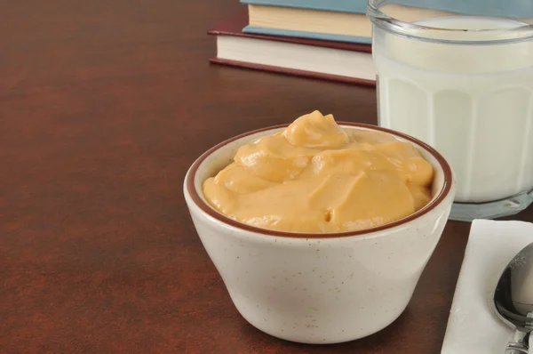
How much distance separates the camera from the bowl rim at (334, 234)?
417 mm

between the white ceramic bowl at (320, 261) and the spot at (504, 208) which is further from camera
the spot at (504, 208)

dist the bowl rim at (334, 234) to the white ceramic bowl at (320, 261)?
11 mm

